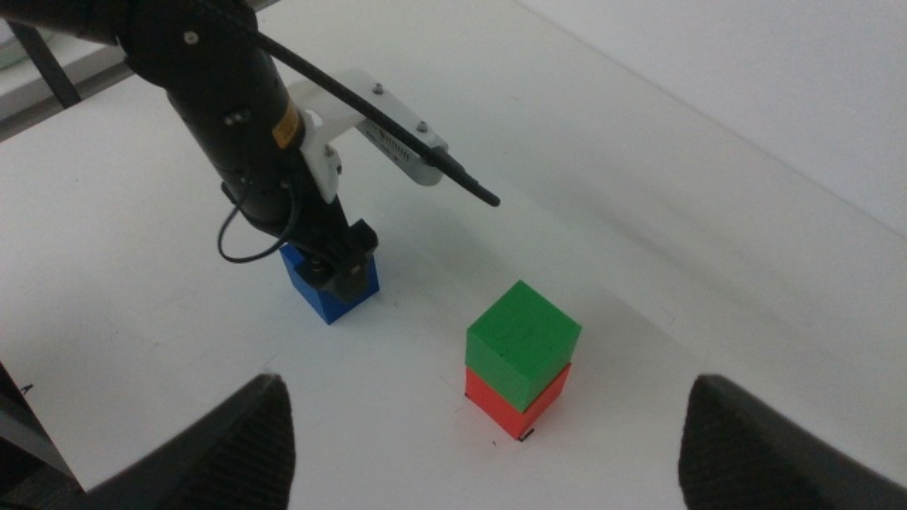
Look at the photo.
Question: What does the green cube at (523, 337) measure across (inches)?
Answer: 2.2 inches.

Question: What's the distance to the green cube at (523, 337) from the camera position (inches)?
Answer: 14.9 inches.

